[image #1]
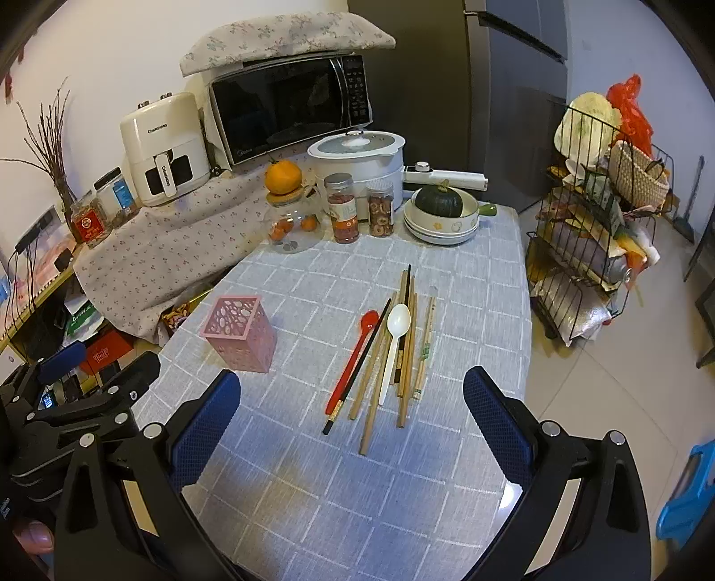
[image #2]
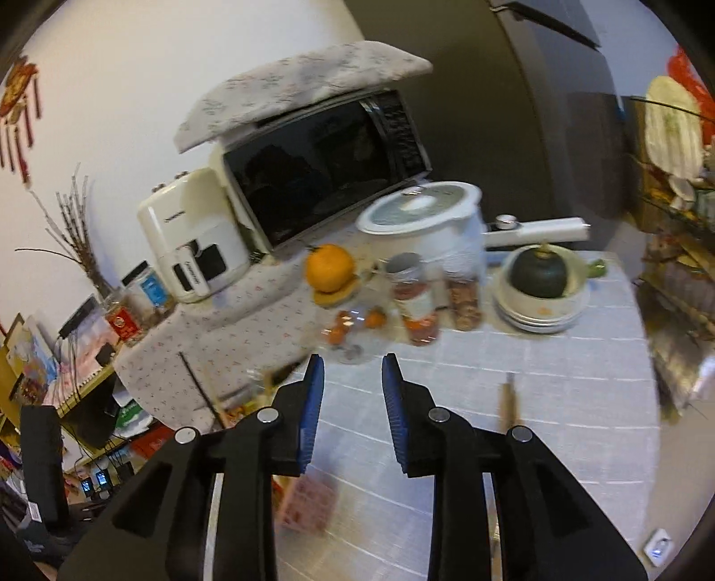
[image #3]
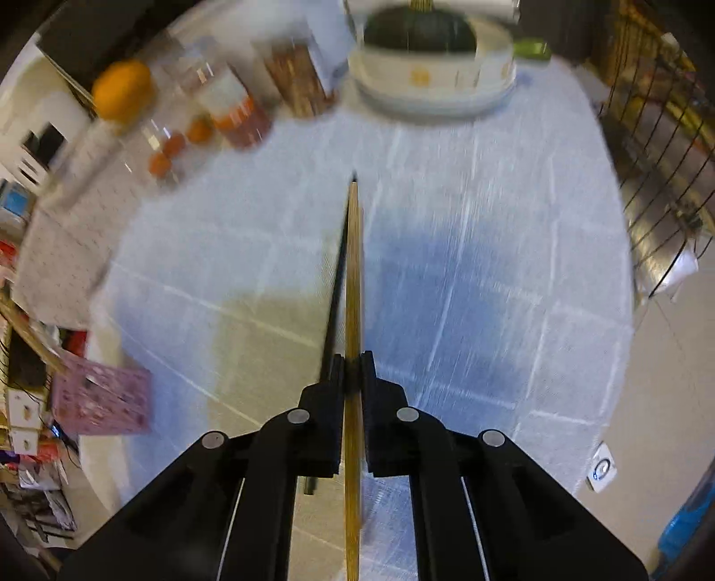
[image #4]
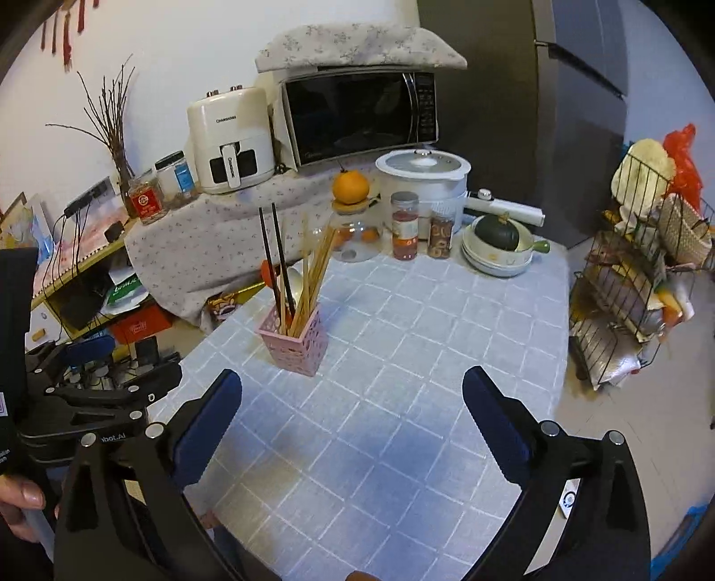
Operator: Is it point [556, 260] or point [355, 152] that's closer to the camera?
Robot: point [556, 260]
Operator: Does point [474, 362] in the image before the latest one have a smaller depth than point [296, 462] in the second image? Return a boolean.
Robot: False
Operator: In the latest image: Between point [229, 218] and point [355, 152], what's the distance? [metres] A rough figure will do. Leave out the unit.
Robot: 0.40
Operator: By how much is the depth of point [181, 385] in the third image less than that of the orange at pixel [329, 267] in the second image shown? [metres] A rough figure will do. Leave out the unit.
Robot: 0.20
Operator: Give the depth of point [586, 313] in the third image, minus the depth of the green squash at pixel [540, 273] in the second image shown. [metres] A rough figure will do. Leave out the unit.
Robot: -0.18
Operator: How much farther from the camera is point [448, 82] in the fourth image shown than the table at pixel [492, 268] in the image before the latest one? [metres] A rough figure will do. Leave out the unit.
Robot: 0.55
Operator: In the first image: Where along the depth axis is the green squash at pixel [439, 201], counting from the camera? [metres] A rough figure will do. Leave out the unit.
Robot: 0.50
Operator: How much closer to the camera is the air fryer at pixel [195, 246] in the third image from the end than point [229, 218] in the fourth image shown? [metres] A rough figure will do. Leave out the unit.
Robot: 0.17
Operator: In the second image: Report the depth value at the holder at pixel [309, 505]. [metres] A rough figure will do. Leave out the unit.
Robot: 0.23
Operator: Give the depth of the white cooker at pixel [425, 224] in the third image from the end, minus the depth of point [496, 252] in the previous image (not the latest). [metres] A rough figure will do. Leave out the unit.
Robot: 0.22
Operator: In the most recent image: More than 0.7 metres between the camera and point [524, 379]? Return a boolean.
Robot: False
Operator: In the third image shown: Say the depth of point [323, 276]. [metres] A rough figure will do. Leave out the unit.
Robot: 0.20
